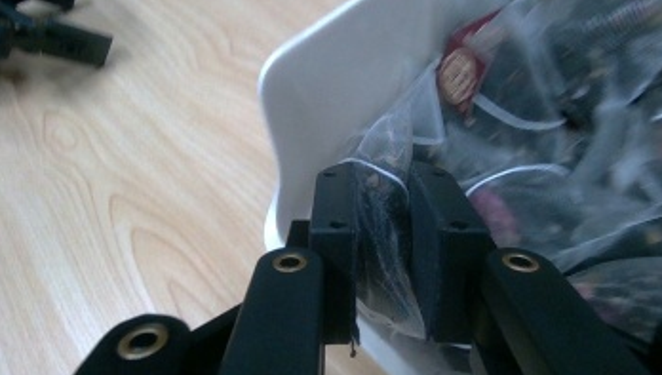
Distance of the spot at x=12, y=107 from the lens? 28.1 centimeters
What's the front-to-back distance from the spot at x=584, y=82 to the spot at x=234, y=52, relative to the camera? 17.3 centimeters
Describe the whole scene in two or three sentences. Your black gripper is holding a sheer mesh bag at the edge of a white plastic container. The container is filled with more translucent bags, some with white strings and one with a red tag. It rests on a light wood-grain surface, and part of a black object shows in the top left corner.
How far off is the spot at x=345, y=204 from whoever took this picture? 8.6 centimeters
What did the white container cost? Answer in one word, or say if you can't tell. Unknown
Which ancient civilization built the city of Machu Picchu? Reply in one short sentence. The Inca built Machu Picchu.
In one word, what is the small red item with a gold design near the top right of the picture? Tag
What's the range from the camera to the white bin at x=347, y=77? 13.3 centimeters
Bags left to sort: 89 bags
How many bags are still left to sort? 89 bags
